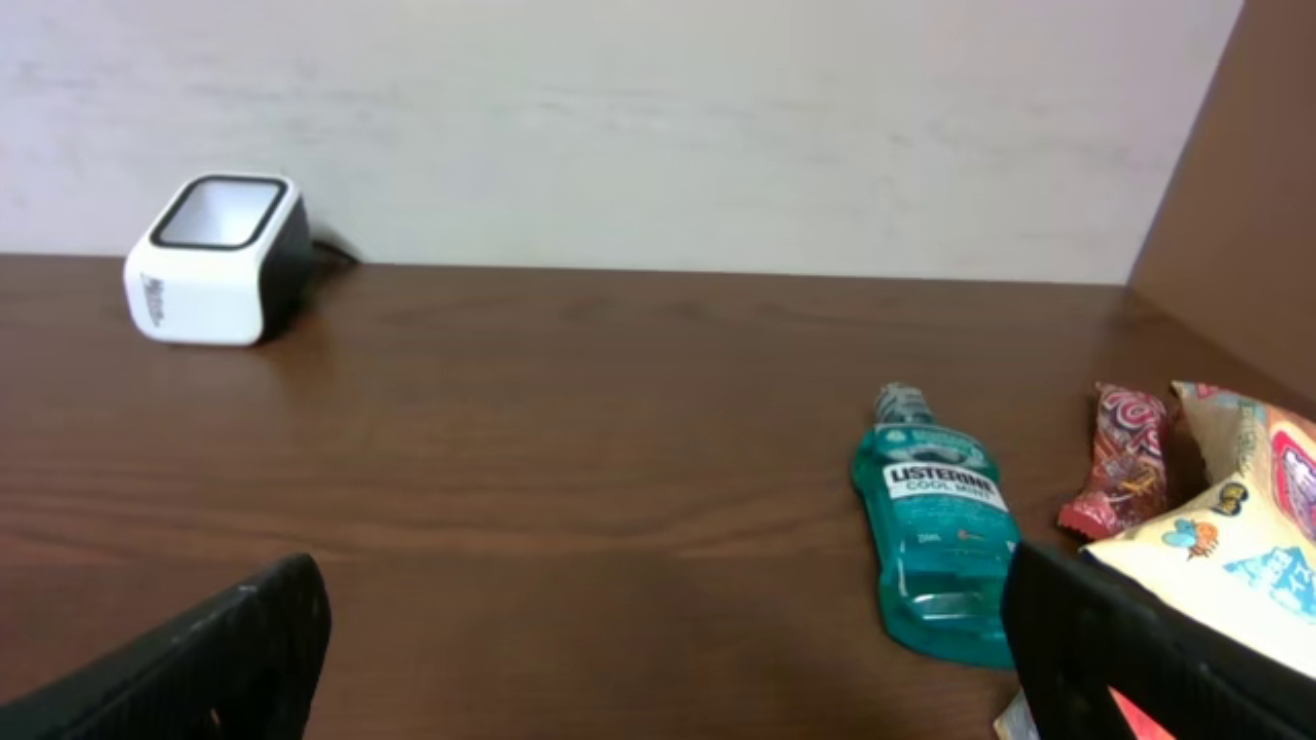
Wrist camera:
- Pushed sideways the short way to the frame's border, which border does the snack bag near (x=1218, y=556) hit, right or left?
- Right
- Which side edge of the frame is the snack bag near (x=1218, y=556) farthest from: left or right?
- Left
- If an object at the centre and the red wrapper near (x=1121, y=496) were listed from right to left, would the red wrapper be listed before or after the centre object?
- Before
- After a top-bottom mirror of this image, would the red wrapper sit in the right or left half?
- Right
